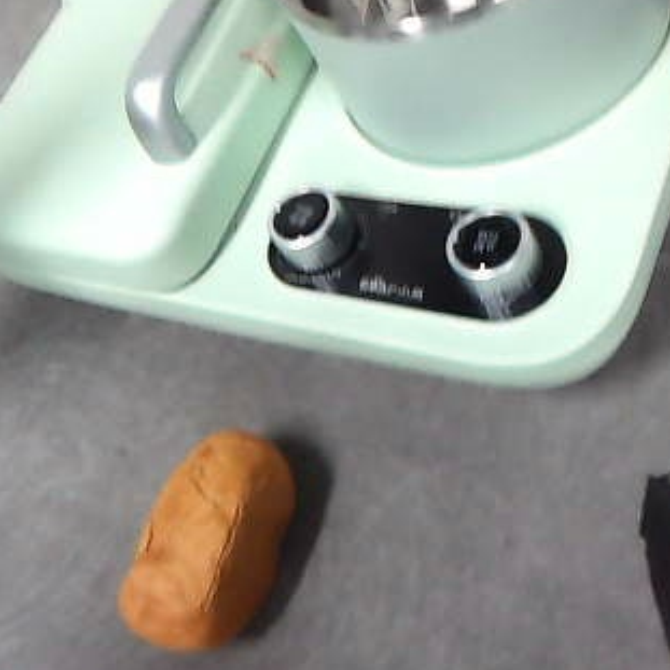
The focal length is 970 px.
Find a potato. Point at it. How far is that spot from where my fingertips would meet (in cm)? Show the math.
Where the fingertips would meet: pixel (313, 514), depth ≈ 12.3 cm
Potato: pixel (205, 569), depth ≈ 37.6 cm
Forward = object depth - fingertip depth = 37.6 - 12.3 = 25.3 cm
Right of the fingertips ≈ -4.0 cm
Down from the fingertips ≈ 8.2 cm
Straight-line distance = sqrt(forward^2 + right^2 + down^2) = sqrt(25.3^2 + (-4.0)^2 + 8.2^2) = 26.9 cm
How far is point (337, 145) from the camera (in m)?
0.453
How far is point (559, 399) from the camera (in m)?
0.400
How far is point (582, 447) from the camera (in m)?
0.386
